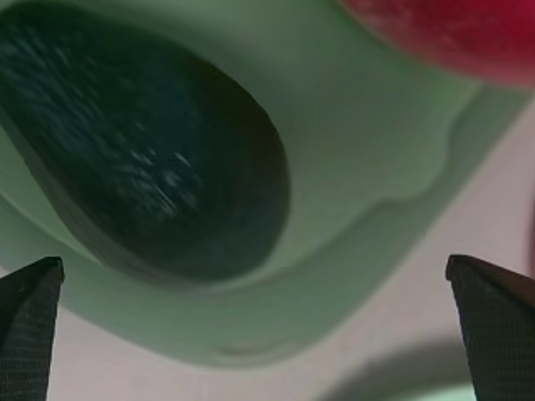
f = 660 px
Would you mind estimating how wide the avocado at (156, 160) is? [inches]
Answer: Roughly 2 in.
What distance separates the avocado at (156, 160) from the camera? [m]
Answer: It's roughly 0.16 m from the lens.
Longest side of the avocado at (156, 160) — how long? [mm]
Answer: My estimate is 88 mm.
